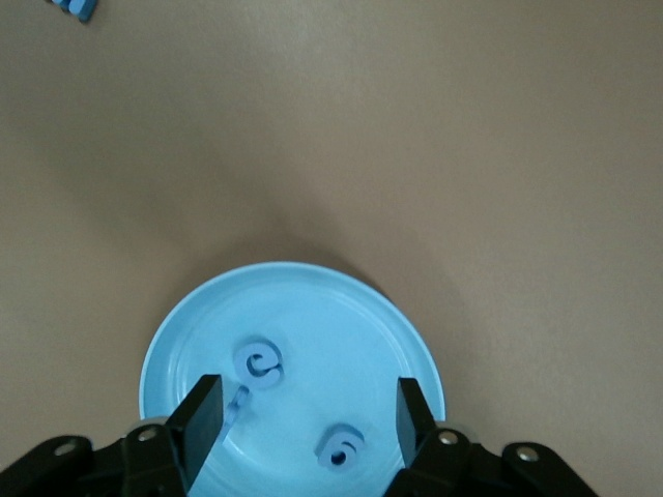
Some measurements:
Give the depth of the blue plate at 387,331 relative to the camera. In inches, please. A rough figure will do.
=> 10 in
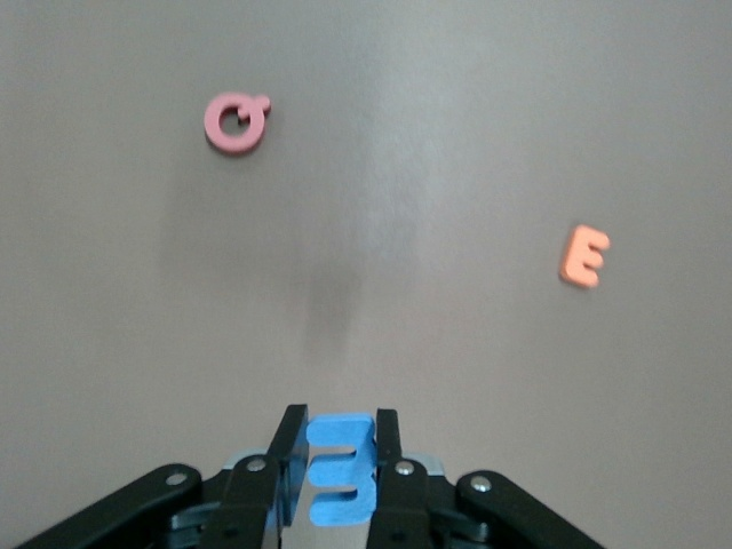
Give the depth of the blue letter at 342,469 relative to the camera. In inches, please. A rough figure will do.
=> 6 in
